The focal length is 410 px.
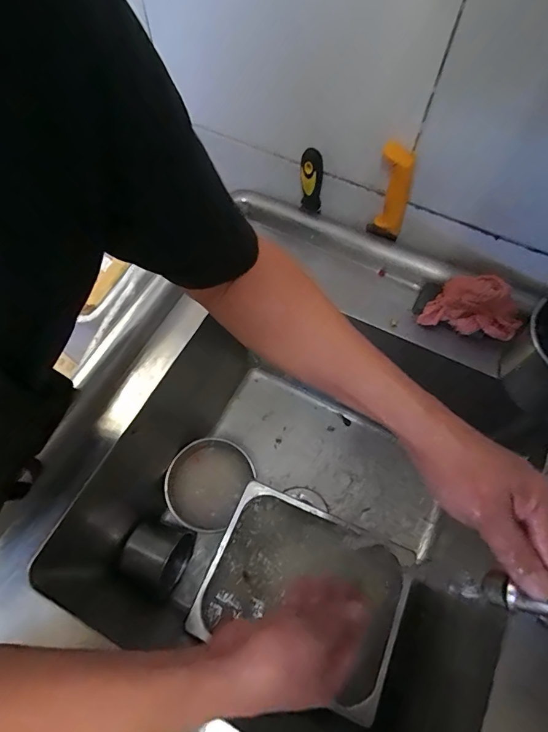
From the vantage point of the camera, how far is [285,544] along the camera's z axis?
28.34 inches

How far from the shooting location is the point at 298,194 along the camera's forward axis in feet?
2.179

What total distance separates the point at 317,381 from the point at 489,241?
0.397 meters

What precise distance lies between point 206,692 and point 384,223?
596 mm

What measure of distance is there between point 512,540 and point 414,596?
49.3cm

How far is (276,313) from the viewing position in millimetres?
372

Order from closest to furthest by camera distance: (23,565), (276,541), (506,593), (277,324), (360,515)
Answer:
(506,593) < (277,324) < (23,565) < (276,541) < (360,515)

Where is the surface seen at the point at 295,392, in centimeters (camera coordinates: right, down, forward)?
(4.8, 6.0, 93.1)

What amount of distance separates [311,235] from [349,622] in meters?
0.541

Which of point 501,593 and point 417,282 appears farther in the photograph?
point 417,282

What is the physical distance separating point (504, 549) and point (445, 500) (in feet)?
0.143

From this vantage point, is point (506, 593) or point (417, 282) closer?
point (506, 593)

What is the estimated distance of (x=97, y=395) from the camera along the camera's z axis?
22.67 inches

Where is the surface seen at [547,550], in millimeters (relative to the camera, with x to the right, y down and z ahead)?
(175, 118, 265)

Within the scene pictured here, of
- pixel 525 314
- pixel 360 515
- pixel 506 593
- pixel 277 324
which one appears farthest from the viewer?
pixel 360 515

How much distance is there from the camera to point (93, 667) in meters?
0.270

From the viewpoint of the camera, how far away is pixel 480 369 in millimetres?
587

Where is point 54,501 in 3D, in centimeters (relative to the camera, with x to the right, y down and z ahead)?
(-28.1, 17.3, 53.1)

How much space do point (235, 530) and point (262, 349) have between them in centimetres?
46.0

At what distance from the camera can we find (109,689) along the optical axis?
0.260 m

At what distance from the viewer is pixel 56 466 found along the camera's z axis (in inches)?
21.44

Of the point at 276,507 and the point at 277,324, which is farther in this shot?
the point at 276,507

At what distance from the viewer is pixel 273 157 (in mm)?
641
